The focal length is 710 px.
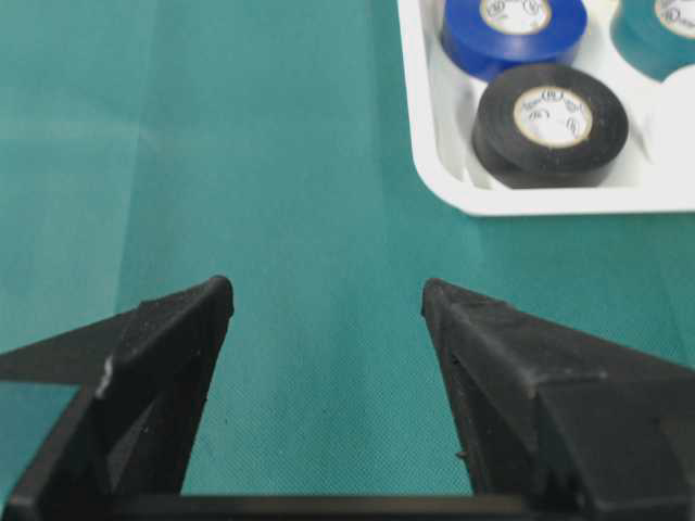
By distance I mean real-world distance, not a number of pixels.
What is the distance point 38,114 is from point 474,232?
225mm

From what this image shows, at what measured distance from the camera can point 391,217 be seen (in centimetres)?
32.5

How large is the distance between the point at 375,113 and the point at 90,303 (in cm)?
16.6

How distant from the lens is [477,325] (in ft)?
0.384

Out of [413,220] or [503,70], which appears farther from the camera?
[503,70]

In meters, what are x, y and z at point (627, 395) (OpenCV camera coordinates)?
(0.034, 0.015, 0.085)

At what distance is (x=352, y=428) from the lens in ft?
0.899

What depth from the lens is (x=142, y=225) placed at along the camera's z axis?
32.2 cm

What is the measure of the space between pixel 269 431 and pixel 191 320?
157 millimetres

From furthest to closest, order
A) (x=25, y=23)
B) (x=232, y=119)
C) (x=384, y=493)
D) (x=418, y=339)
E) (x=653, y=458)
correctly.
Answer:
(x=25, y=23) → (x=232, y=119) → (x=418, y=339) → (x=384, y=493) → (x=653, y=458)

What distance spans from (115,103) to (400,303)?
7.16 inches

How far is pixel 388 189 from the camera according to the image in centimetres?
33.3

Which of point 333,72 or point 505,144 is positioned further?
point 333,72

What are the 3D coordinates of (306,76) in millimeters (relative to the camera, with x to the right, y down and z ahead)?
(-18, -103, 371)

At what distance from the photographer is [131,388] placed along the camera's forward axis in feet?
0.321

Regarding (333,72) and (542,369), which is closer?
(542,369)

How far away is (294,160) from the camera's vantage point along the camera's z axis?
342 millimetres

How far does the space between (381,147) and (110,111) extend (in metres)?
0.139

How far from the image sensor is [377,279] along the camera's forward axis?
12.14 inches

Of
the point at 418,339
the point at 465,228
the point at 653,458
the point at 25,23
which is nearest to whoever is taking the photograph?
the point at 653,458

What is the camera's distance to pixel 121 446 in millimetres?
120

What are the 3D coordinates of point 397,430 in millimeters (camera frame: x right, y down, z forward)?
(22, 62, 274)

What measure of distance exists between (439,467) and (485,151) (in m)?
0.150
